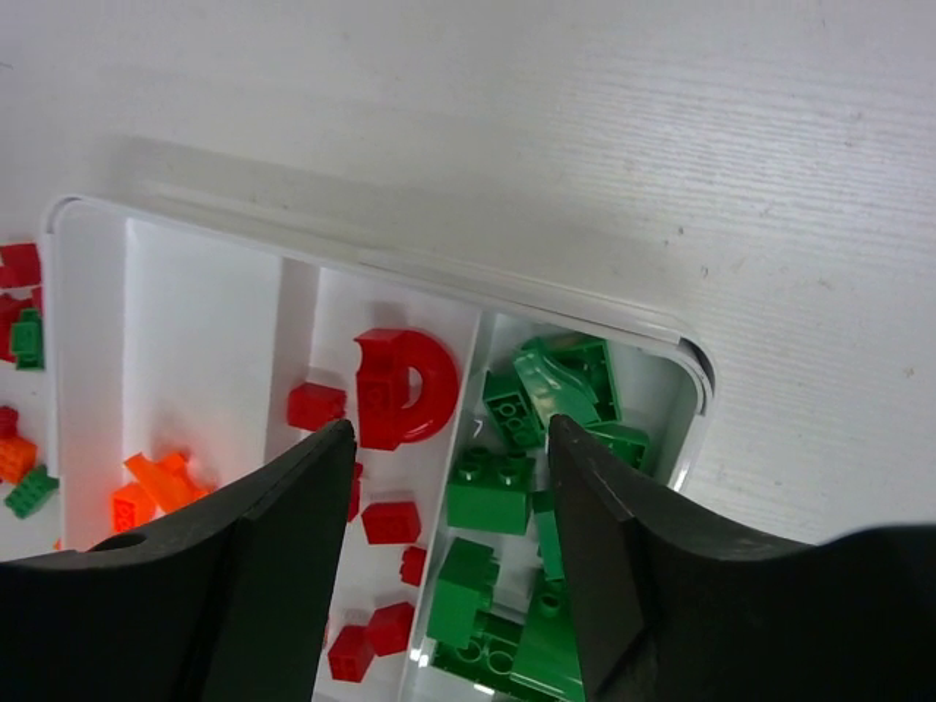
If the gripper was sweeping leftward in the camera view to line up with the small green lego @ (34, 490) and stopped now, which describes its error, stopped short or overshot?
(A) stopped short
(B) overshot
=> A
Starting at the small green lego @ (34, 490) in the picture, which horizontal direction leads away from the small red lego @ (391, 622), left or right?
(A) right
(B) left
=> B
